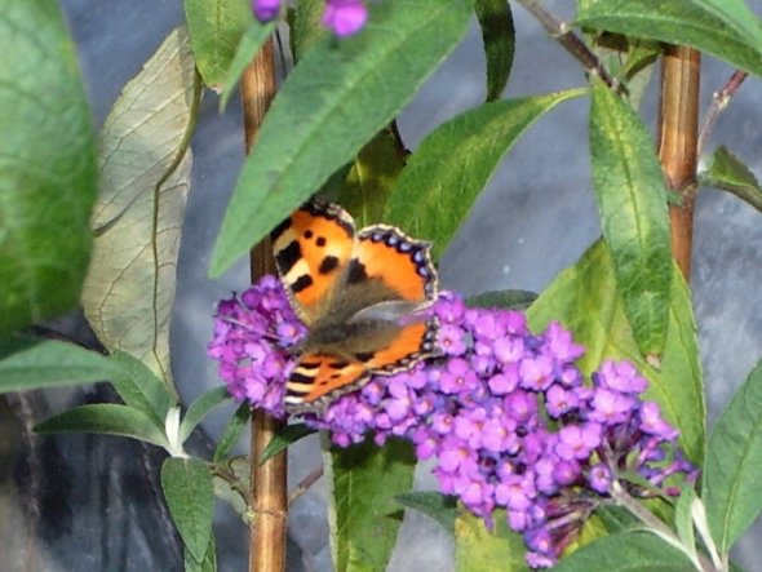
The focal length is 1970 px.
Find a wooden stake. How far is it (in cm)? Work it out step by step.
Location: (679, 145)
Edge pixels: (679, 47), (687, 279)
Size in the image = √((687 − 679)² + (279 − 47)²) = 232 px
Real size ≈ 4.6 cm
Depth = focal length × real size / size in the image = 1970 × 4.6 / 232 = 39.1 cm
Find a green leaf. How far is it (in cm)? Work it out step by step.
Location: (142, 207)
Edge pixels: (127, 351), (173, 31)
Size in the image = √((173 − 127)² + (351 − 31)²) = 323 px
Real size ≈ 8.0 cm
Depth = focal length × real size / size in the image = 1970 × 8.0 / 323 = 48.8 cm
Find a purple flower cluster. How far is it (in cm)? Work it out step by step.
Location: (481, 415)
Edge pixels: (217, 333), (694, 477)
Size in the image = √((694 − 217)² + (477 − 333)²) = 498 px
Real size ≈ 9.6 cm
Depth = focal length × real size / size in the image = 1970 × 9.6 / 498 = 38.0 cm
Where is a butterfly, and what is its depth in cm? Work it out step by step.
Location: (351, 302)
Edge pixels: (346, 212), (357, 388)
Size in the image = √((357 − 346)² + (388 − 212)²) = 176 px
Real size ≈ 3.5 cm
Depth = focal length × real size / size in the image = 1970 × 3.5 / 176 = 39.2 cm
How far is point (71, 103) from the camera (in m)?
0.255
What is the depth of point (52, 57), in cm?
25.4
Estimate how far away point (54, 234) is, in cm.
25.8
